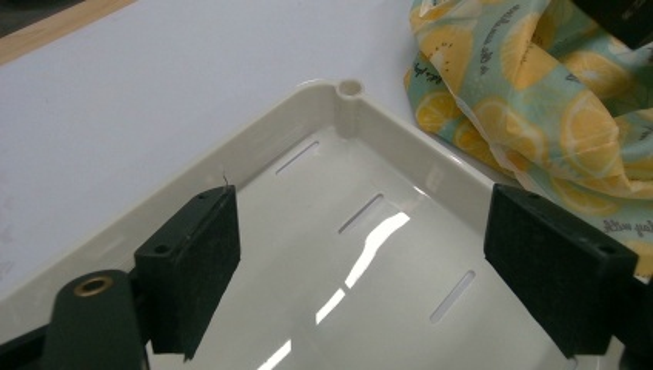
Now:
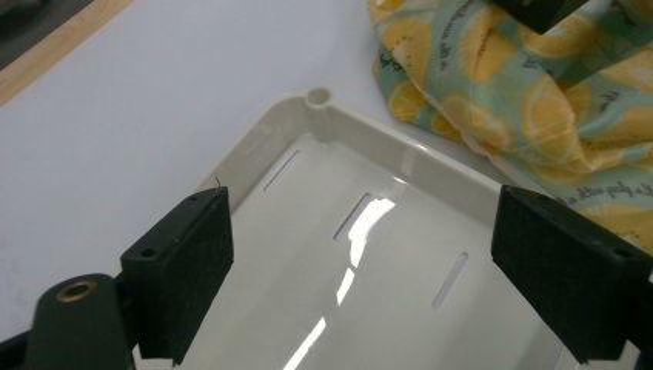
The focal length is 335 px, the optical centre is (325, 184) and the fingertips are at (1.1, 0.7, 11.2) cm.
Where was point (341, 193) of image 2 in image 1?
[353, 189]
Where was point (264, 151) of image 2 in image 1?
[282, 135]
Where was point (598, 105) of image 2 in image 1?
[638, 133]
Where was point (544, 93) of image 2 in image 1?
[586, 105]
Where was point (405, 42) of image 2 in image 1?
[445, 48]
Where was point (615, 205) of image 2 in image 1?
[641, 244]
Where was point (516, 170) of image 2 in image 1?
[540, 188]
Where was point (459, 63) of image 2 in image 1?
[501, 68]
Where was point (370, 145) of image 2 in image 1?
[392, 147]
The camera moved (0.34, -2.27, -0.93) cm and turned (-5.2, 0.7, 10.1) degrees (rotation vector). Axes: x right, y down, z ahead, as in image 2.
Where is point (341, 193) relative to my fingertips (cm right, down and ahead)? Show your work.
Same point in image 1: (353, 189)
Lens distortion: small
With the camera's turn undone = (353, 189) rotated by (5.2, -0.7, -10.1) degrees = (347, 154)
Parallax in y = 154 − 193 = -39 px
Pixels from centre = 154 − 184 = -30 px
Depth = (focal length × move down − pixels from centre × move ahead) ÷ parallax = (335 × (-2.27) − (-30) × (-0.93)) ÷ (-39) = (-760.45 − 27.9) ÷ (-39) = -788.35 ÷ (-39) = 20.2 cm
Right of the camera = (x − centre x) × depth ÷ focal length = (341 − 325) × 20.2 ÷ 335 = 1.0 cm
Down from the camera = (y − centre y) × depth ÷ focal length = (193 − 184) × 20.2 ÷ 335 = 0.5 cm
Offset = (right, down, depth) − fingertips = (1.0, 0.5, 20.2) − (1.1, 0.7, 11.2) = (-0.1, -0.2, 9.0) cm
If I closed now, would that point be between the fingertips? no
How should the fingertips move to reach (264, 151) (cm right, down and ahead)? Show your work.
Same point in image 1: (282, 135)
Lens distortion: small
With the camera's turn undone = (282, 135) rotated by (5.2, -0.7, -10.1) degrees = (266, 112)
Parallax in y = 112 − 151 = -39 px
Pixels from centre = 112 − 184 = -72 px
Depth = (focal length × move down − pixels from centre × move ahead) ÷ parallax = (335 × (-2.27) − (-72) × (-0.93)) ÷ (-39) = (-760.45 − 66.96) ÷ (-39) = -827.41 ÷ (-39) = 21.2 cm
Right of the camera = (x − centre x) × depth ÷ focal length = (264 − 325) × 21.2 ÷ 335 = -3.9 cm
Down from the camera = (y − centre y) × depth ÷ focal length = (151 − 184) × 21.2 ÷ 335 = -2.1 cm
Offset = (right, down, depth) − fingertips = (-3.9, -2.1, 21.2) − (1.1, 0.7, 11.2) = (-5.0, -2.8, 10.0) cm
If I closed now, would that point be between the fingertips? no
